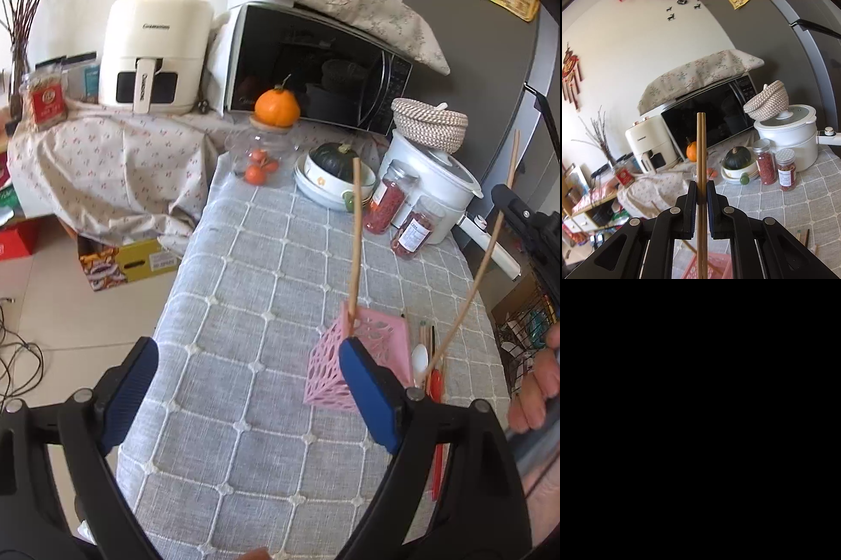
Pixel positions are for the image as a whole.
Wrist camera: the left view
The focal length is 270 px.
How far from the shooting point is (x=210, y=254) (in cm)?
35.9

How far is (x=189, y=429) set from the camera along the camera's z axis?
8.52 inches

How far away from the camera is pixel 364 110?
1.788 ft

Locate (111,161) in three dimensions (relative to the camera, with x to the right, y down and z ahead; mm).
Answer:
(-335, -243, 420)

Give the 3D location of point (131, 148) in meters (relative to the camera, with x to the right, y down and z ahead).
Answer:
(-0.288, -0.265, 0.419)

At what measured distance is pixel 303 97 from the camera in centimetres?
47.8

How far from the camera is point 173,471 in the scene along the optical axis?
183mm

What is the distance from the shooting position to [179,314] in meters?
0.295

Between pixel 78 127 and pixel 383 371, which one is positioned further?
pixel 78 127

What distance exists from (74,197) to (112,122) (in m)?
0.186

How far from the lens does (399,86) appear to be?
0.497 m

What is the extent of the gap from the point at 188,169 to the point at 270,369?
17.77 inches

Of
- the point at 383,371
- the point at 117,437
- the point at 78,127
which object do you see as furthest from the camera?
the point at 78,127

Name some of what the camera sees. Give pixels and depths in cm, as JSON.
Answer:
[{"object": "pink holder", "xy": [371, 340], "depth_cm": 24.1}]

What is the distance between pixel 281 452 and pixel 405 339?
0.535 ft

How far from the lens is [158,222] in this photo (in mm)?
568

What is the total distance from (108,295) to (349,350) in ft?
2.240

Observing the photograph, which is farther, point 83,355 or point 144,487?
point 83,355
